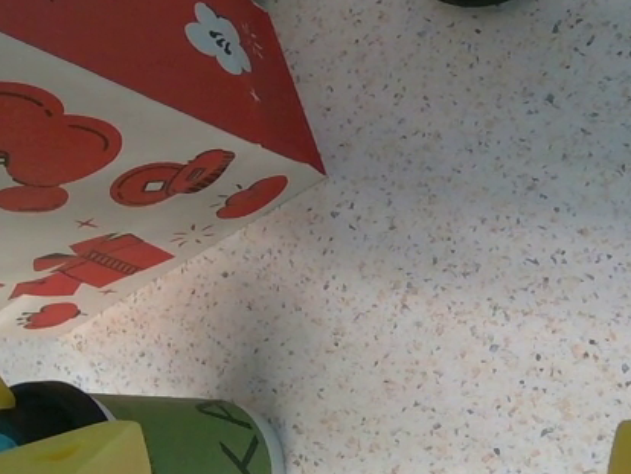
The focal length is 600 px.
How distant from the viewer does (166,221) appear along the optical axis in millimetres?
286

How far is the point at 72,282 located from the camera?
31.5cm

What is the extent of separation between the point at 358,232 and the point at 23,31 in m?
0.158

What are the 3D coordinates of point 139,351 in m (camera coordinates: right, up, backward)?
(-0.097, -0.064, -0.342)

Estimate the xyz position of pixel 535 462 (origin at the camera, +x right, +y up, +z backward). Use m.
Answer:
(0.084, -0.086, -0.220)

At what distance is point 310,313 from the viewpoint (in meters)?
0.286

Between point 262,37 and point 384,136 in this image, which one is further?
point 262,37

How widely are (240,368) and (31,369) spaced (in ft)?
0.549

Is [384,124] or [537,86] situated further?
[384,124]

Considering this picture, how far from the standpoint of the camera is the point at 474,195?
0.823ft

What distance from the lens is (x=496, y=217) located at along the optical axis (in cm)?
24.4

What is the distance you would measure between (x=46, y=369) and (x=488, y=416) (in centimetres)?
27.8

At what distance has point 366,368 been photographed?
0.870 feet

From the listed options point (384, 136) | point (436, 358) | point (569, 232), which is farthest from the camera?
point (384, 136)

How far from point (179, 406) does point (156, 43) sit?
0.463ft

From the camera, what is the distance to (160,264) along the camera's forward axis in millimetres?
330

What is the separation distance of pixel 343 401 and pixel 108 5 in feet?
0.606

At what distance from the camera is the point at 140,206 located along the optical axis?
0.264 metres

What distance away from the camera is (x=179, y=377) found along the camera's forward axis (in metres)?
0.324

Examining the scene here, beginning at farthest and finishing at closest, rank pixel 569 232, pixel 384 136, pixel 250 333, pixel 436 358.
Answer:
pixel 250 333, pixel 384 136, pixel 436 358, pixel 569 232

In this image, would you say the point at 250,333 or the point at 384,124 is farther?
the point at 250,333

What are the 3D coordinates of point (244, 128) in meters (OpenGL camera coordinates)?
(-0.029, 0.044, -0.248)

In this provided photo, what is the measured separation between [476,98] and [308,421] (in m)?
0.165
